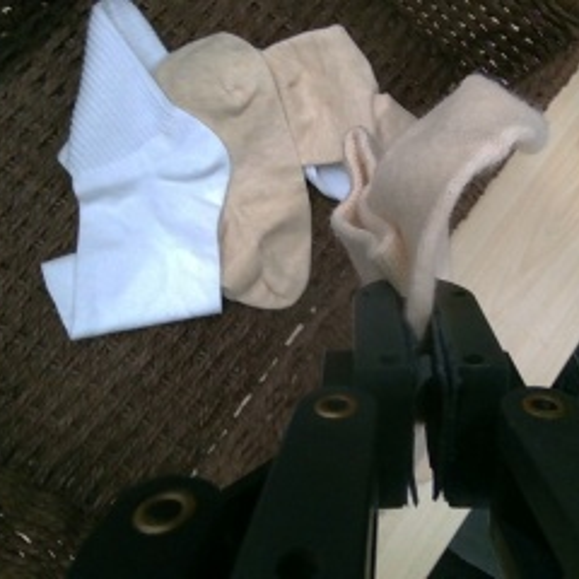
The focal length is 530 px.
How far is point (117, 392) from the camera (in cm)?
30.6
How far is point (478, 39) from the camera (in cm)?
34.1
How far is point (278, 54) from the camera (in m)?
0.323
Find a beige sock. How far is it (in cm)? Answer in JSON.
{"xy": [215, 78], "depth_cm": 30.3}
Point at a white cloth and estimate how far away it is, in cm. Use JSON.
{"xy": [143, 160], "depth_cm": 30.0}
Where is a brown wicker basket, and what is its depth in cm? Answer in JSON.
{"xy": [13, 418], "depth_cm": 29.1}
